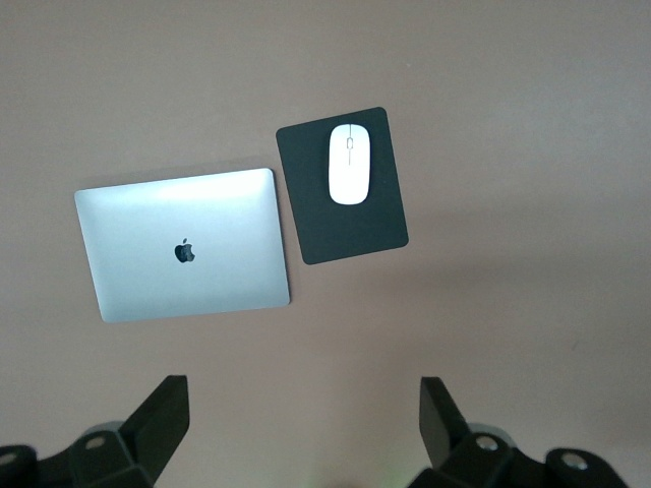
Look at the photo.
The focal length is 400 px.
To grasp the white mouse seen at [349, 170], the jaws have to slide right.
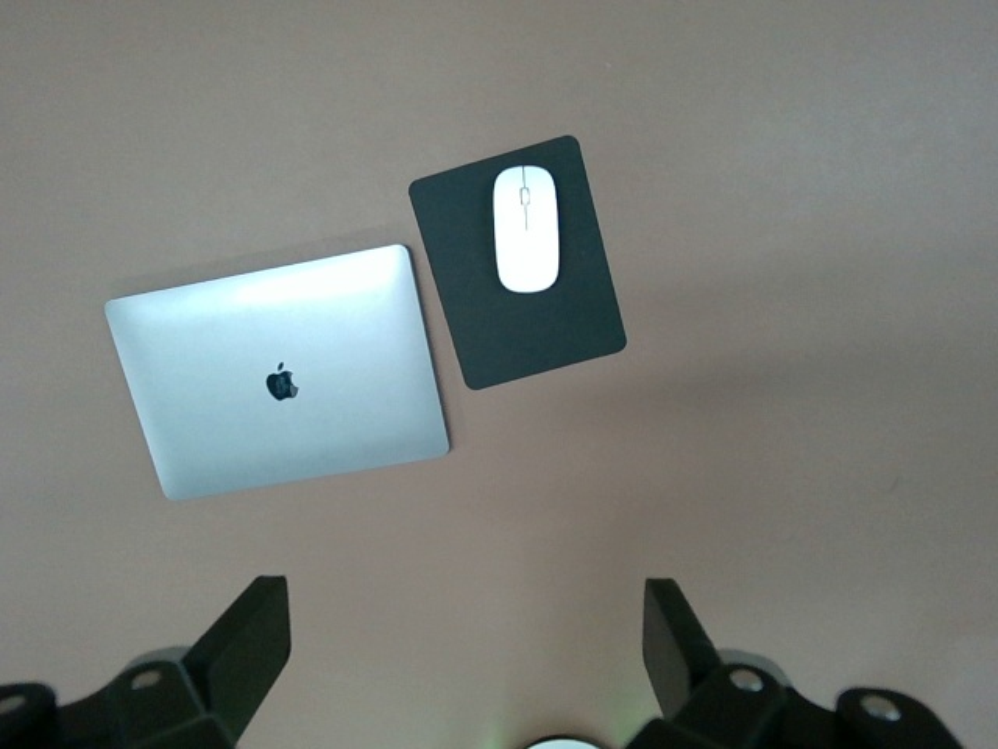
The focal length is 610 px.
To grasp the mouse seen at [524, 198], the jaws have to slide right.
